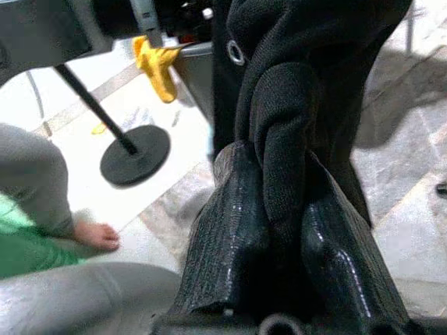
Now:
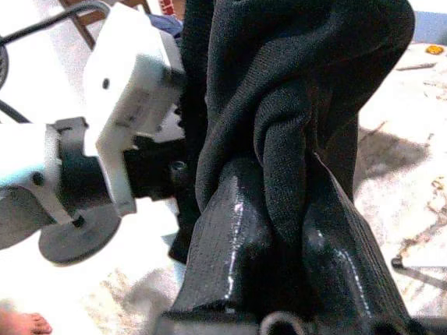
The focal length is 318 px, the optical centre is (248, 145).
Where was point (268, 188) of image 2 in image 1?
on the gripper
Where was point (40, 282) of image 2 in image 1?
[106, 200]
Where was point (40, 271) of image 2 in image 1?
[105, 191]
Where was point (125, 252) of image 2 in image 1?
[175, 176]
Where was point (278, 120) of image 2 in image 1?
on the gripper
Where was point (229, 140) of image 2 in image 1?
moved
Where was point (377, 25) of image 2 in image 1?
on the gripper
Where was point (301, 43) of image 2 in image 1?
moved
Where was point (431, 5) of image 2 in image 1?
out of view
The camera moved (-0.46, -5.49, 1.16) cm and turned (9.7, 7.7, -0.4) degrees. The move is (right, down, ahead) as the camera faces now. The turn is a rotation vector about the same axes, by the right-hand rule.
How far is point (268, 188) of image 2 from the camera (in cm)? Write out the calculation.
In image 1: it moves with the camera, so can't triangulate
Depth by eye ≈ 6.4 cm
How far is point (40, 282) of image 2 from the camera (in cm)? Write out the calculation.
In image 1: (106, 200)
Lens distortion: small
Without the rotation = (106, 200) rotated by (-9.7, -7.7, 0.4) degrees = (42, 263)
Shift in y = 263 − 282 = -19 px
Pixels from centre = 263 − 145 = 118 px
Depth = (focal length × move down − pixels from centre × move ahead) / shift = (318 × (-5.49) − 118 × 1.16) / (-19) = (-1745.82 − 136.88) / (-19) = -1882.7 / (-19) = 99.1 cm
